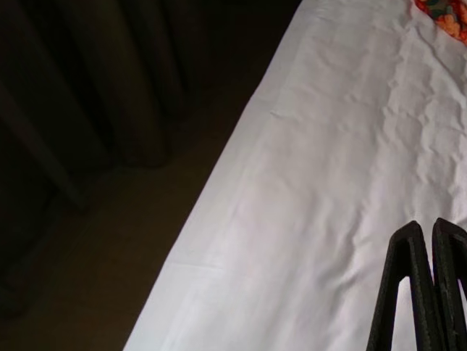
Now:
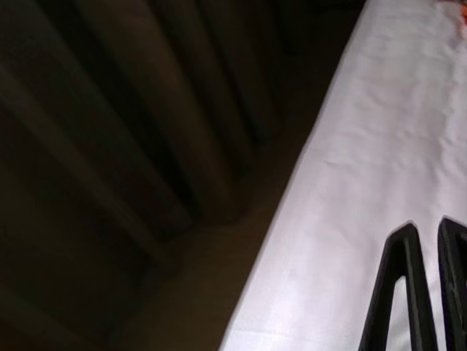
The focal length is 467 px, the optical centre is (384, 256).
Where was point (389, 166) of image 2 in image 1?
[334, 126]
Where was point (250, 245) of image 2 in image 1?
[172, 192]
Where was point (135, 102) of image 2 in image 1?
[57, 21]
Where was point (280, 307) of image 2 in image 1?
[221, 244]
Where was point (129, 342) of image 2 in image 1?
[29, 280]
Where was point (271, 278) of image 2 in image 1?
[213, 217]
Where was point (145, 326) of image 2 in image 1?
[49, 265]
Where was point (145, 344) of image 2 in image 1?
[48, 283]
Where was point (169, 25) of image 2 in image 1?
out of view
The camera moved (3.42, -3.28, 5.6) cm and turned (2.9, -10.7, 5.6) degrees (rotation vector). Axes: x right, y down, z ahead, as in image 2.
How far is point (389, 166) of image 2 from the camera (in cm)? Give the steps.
Same point in image 1: (334, 126)
Lens distortion: small
With the camera's turn undone = (334, 126) rotated by (-2.9, 10.7, -5.6) degrees = (410, 153)
Shift in x = 410 - 389 = 21 px
Pixels from centre = 410 - 384 = 26 px
Depth = (focal length · move right - pixels from centre · move ahead) / shift = (467 · 3.42 - 26 · 5.6) / 21 = (1597.14 - 145.6) / 21 = 1451.54 / 21 = 69.1 cm
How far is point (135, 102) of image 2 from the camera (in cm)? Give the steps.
Same point in image 1: (57, 21)
Lens distortion: small
With the camera's turn undone = (57, 21) rotated by (-2.9, 10.7, -5.6) degrees = (161, 97)
Shift in x = 161 - 135 = 26 px
Pixels from centre = 161 - 384 = -223 px
Depth = (focal length · move right - pixels from centre · move ahead) / shift = (467 · 3.42 - (-223) · 5.6) / 26 = (1597.14 - (-1248.8)) / 26 = 2845.94 / 26 = 109.5 cm
